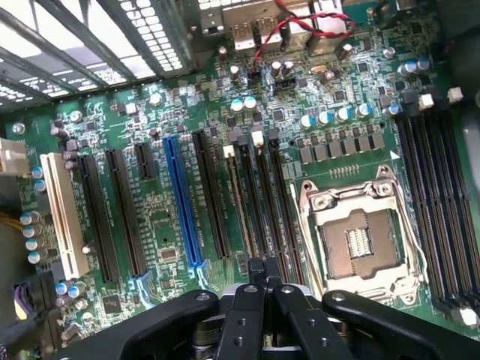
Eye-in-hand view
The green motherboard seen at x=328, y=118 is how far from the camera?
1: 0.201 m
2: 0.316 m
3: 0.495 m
1
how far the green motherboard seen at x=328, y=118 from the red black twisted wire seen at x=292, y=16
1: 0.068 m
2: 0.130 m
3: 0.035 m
1
